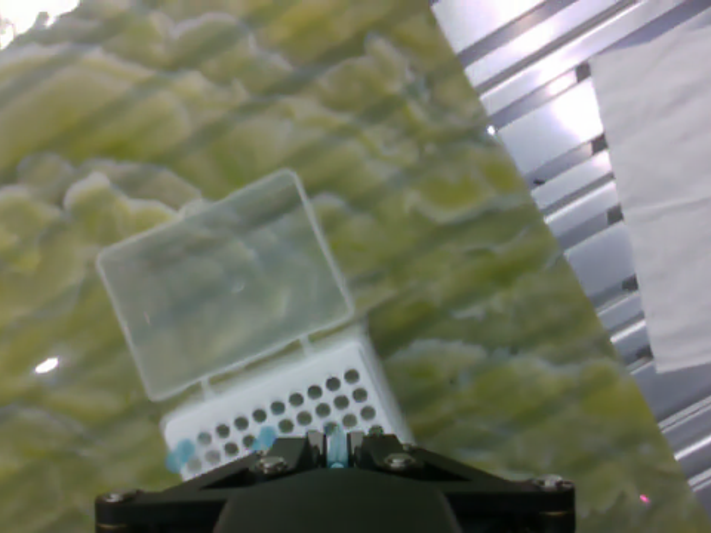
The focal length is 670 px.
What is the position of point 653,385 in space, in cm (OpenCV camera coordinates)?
(17.3, 6.9, 39.2)

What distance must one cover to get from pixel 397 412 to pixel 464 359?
5.7 centimetres

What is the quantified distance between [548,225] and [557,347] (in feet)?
0.232

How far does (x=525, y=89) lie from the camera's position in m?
0.376

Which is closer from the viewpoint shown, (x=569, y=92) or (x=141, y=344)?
(x=569, y=92)

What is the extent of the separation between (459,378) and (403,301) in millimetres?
56

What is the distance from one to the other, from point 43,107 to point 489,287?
11.00 inches

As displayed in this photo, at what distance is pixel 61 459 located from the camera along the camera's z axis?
0.410 metres

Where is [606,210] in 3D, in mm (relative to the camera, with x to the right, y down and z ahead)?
(142, -32, 382)

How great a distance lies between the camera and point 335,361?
0.343 metres

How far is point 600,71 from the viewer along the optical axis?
1.225 ft

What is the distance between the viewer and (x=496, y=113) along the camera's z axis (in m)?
0.378

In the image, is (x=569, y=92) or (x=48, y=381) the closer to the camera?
(x=569, y=92)

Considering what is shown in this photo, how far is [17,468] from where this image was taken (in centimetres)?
41.2

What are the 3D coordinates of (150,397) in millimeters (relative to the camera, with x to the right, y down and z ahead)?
(-124, 79, 404)

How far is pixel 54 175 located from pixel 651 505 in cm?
40.1

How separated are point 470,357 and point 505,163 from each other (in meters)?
0.114

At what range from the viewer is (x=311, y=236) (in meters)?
0.389

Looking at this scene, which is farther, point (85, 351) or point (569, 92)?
point (85, 351)

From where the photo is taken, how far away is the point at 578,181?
0.380m

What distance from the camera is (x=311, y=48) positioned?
1.238ft
